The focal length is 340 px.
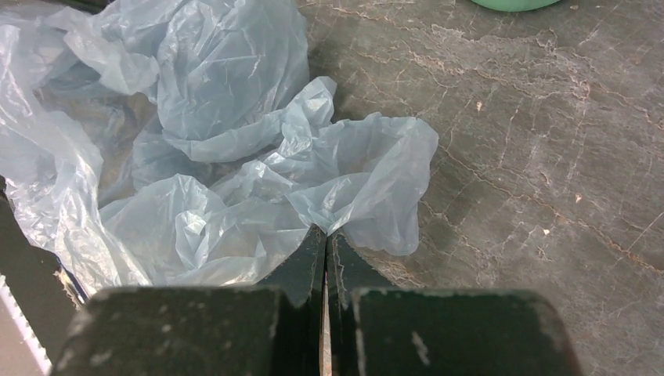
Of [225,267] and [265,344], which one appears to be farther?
[225,267]

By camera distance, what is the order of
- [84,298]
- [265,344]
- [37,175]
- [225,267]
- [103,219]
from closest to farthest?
[265,344] → [225,267] → [103,219] → [37,175] → [84,298]

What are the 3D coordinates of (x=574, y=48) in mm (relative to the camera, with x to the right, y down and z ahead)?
(137, -79, 188)

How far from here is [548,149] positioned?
0.611ft

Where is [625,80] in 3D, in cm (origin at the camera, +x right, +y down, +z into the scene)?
(15.8, -5.8, 18.0)

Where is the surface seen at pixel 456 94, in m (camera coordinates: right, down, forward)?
(0.076, -0.057, 0.203)

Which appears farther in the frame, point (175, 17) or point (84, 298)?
point (84, 298)

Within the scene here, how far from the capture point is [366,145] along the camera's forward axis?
155mm

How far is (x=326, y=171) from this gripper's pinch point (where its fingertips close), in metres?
0.027

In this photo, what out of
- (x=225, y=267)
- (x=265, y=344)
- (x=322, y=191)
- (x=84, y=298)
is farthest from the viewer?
(x=84, y=298)

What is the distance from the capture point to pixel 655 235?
16.9cm

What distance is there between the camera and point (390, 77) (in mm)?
216

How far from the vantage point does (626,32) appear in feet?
0.599

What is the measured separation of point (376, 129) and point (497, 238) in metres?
0.097

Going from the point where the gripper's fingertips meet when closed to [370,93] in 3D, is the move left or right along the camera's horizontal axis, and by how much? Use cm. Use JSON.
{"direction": "right", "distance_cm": 2.8}

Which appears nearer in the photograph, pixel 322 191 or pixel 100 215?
pixel 322 191

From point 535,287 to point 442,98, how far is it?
11.8 cm

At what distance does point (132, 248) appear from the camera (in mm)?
180

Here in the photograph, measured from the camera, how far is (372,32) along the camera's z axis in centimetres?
22.2

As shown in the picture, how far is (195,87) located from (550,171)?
0.660ft

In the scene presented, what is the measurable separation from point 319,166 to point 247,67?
0.076 metres

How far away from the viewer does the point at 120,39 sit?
18.7cm

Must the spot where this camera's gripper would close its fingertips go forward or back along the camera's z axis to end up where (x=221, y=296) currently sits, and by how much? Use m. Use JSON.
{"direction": "back", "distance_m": 0.117}

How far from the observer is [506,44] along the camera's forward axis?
198mm

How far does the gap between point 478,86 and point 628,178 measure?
0.297 feet

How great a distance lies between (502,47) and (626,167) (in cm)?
9.3

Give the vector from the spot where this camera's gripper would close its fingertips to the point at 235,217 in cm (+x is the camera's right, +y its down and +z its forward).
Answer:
(-4.5, -0.3, 1.5)
